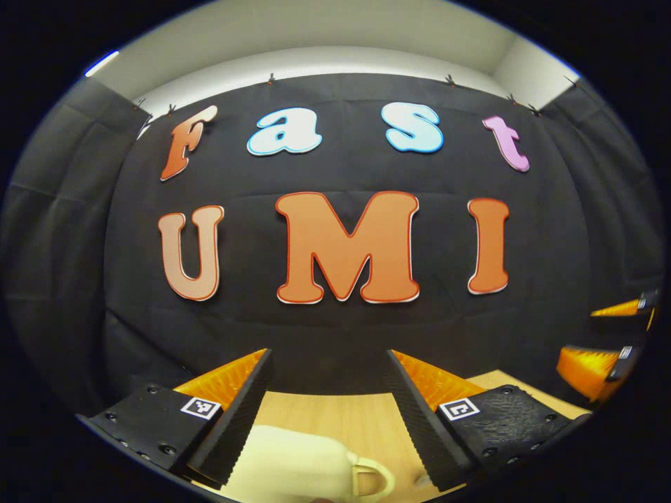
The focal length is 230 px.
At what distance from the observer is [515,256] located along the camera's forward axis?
0.536 metres

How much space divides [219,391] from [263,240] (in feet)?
1.721

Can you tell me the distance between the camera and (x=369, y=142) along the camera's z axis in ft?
1.907

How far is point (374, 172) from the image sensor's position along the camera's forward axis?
0.573m

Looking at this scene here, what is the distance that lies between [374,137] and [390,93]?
0.276 m

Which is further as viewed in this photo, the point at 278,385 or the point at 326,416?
the point at 278,385

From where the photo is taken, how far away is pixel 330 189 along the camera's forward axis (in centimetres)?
57.2

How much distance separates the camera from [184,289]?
0.590 m

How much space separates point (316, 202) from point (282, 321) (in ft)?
1.224

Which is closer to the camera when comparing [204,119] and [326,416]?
[326,416]

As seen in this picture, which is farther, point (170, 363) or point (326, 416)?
point (170, 363)

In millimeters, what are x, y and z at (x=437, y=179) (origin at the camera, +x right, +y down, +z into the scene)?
(295, -239, 571)

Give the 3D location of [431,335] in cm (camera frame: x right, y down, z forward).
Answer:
(27.8, 27.4, 56.2)

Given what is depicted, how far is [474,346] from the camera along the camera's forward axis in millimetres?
536

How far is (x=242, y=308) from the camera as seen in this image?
0.581 metres

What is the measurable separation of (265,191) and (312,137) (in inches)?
9.13

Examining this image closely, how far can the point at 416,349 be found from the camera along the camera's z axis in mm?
564

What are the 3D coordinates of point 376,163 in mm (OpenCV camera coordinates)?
(115, -281, 576)

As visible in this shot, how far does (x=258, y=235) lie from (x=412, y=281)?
42.9 centimetres

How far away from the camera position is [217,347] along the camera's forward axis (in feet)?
1.963

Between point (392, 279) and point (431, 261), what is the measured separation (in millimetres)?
122
